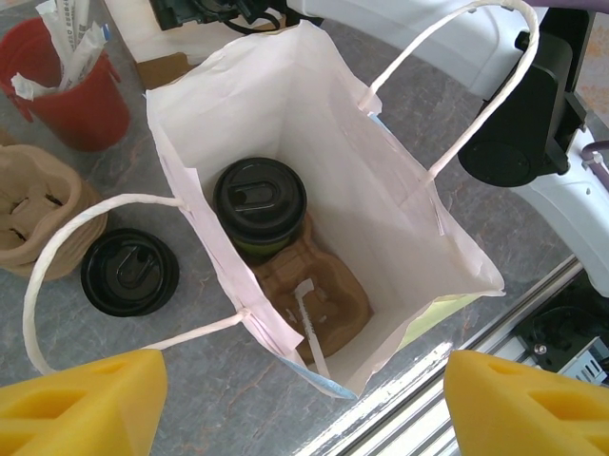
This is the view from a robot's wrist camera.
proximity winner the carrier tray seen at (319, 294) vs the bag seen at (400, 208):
bag
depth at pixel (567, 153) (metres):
0.299
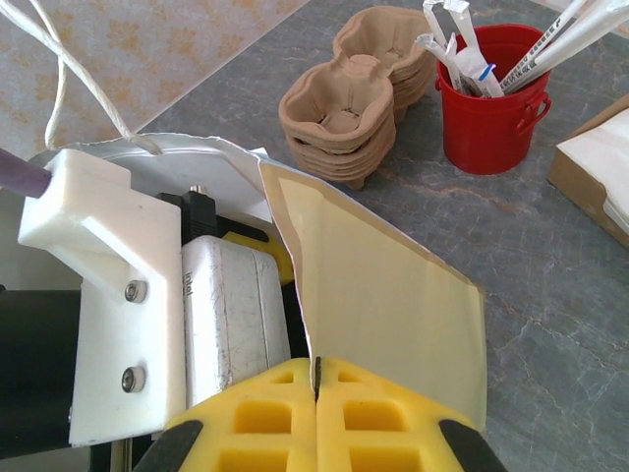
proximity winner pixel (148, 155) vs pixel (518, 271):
pixel (148, 155)
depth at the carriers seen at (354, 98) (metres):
0.416
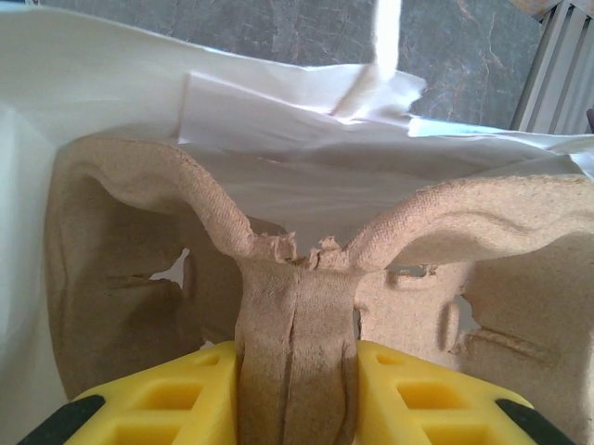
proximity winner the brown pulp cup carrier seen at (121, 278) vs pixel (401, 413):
pixel (401, 413)
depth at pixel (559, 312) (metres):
0.117
